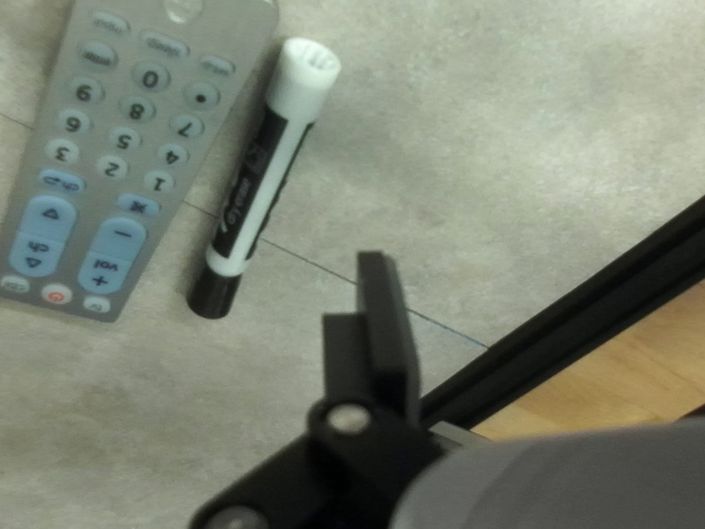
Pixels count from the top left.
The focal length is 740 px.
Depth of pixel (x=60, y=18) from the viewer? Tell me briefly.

Along the camera's viewing axis, pixel (x=60, y=18) is 21.4cm out.

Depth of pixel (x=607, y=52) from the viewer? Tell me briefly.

Along the camera's viewing axis, pixel (x=607, y=52) is 24.2cm out.

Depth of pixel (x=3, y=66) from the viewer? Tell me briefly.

Along the camera's viewing axis, pixel (x=3, y=66) is 22.3cm out.

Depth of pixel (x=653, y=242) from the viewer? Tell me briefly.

Along the camera's viewing axis, pixel (x=653, y=242) is 30.6cm out.

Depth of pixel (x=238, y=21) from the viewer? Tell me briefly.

Along the camera's viewing axis, pixel (x=238, y=21) is 19.0cm out.

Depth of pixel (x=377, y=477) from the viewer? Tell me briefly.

Along the camera's viewing axis, pixel (x=377, y=477) is 9.6cm out.

